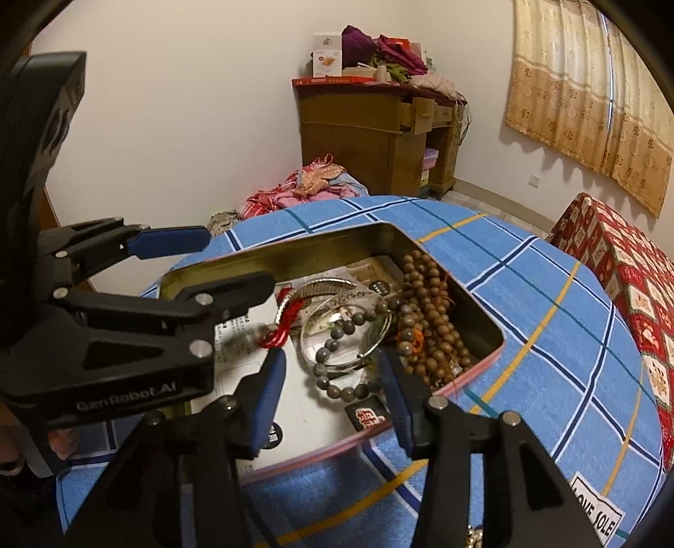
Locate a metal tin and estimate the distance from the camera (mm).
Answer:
(381, 233), 228 mm

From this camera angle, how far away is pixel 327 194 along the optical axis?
1.104 meters

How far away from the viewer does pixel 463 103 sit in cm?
135.0

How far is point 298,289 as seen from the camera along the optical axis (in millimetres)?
207

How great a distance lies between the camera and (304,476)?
116 millimetres

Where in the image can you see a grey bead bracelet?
[337,366]

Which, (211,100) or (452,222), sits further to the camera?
(211,100)

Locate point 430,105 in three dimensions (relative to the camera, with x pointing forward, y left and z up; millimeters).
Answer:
(902, -467, 839)

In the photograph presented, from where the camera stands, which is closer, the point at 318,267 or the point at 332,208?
the point at 318,267

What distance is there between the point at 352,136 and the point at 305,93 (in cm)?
36.7

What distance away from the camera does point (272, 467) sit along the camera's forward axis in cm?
8.6

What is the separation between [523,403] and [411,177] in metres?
1.261

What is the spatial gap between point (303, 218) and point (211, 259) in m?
0.147

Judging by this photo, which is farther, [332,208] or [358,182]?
[358,182]

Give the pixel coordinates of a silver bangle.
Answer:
(349,333)

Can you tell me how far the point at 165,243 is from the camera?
138 millimetres

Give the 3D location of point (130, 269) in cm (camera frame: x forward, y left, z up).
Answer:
(86.7, 85.3, 7.9)

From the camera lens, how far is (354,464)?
121 mm

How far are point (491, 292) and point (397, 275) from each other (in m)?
0.096

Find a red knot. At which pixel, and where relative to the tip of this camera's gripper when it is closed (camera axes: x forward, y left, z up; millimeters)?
(279, 333), offset (52, 36, 4)

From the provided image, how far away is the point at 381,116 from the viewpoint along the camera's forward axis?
2.973 ft
